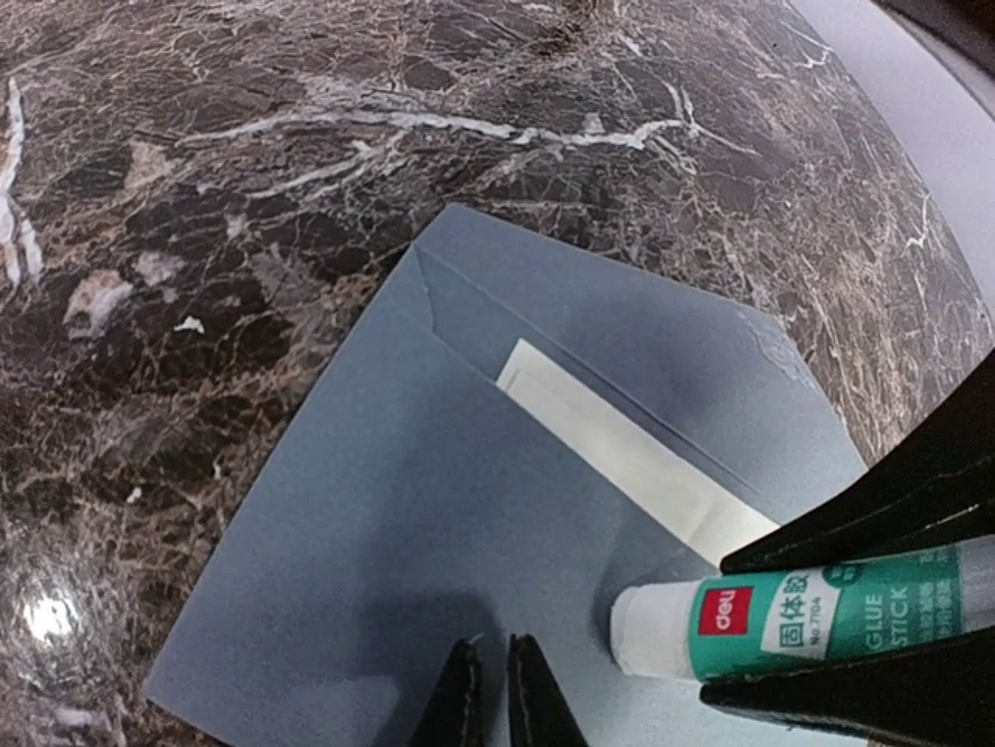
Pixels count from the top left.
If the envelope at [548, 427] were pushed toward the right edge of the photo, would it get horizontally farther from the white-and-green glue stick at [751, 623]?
No
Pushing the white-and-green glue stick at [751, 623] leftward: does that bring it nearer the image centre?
Yes
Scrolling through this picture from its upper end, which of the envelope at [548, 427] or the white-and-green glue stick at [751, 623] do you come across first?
The envelope
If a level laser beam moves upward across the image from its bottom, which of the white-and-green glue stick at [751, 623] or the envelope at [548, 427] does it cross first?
The white-and-green glue stick
